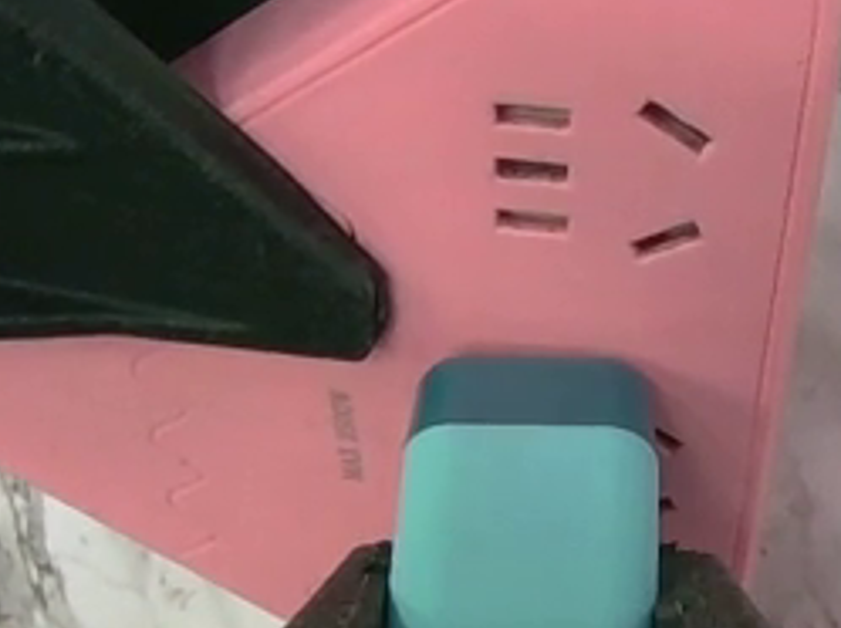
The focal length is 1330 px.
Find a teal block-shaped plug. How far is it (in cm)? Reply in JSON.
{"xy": [531, 484], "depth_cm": 13.1}
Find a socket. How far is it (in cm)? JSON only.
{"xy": [552, 92], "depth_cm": 12.8}
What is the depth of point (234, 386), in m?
0.159
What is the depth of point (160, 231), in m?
0.136
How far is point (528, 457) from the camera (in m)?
0.133
